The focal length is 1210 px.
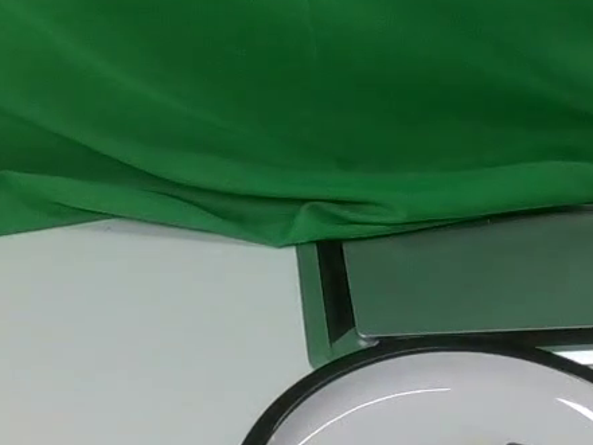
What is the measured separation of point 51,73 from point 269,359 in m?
0.175

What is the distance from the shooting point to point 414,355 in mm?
517

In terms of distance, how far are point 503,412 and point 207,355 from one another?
0.440ft

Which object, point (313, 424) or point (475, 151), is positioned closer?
point (313, 424)

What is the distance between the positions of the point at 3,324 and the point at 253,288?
0.117 metres

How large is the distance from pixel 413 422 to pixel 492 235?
0.456 feet

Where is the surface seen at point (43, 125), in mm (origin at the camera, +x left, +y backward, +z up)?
(125, -598, 48)

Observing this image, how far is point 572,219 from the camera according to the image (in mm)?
623

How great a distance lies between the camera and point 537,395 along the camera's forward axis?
0.511 meters

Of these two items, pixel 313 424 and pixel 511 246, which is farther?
pixel 511 246

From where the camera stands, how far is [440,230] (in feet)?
2.022

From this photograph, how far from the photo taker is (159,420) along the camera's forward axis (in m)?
0.523

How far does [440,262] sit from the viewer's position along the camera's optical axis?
59.8cm

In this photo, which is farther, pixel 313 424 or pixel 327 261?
pixel 327 261

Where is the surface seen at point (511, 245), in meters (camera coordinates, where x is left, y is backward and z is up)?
(-0.107, -0.607, -0.011)

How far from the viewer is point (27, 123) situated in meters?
0.601

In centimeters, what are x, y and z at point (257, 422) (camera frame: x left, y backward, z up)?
(1.6, -49.8, -8.1)

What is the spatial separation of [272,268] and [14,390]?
0.136 metres

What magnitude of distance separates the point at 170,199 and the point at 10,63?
0.339ft

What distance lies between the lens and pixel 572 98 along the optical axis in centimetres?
59.9

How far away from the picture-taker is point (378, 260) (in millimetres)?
599
